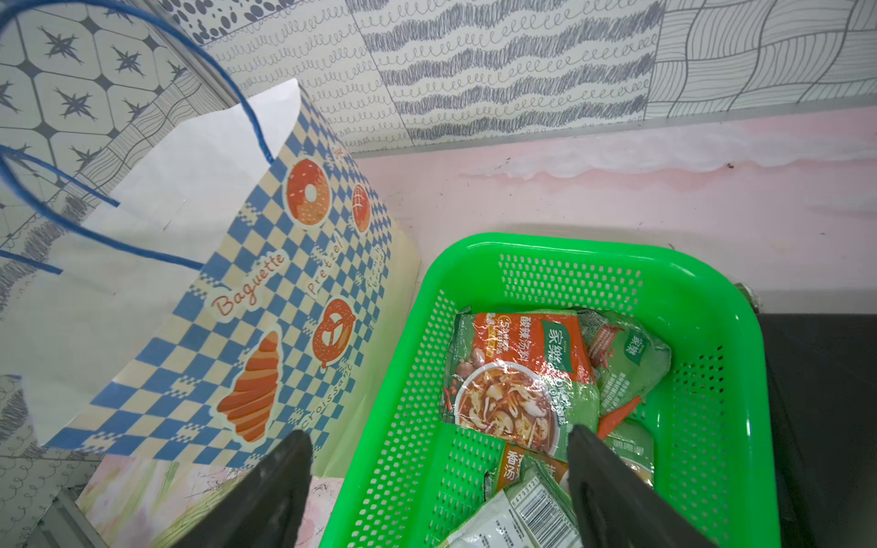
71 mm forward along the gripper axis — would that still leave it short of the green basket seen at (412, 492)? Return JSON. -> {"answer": true}
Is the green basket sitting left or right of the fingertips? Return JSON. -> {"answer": "left"}
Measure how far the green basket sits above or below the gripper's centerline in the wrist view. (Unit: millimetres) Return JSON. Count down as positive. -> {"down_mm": 234}
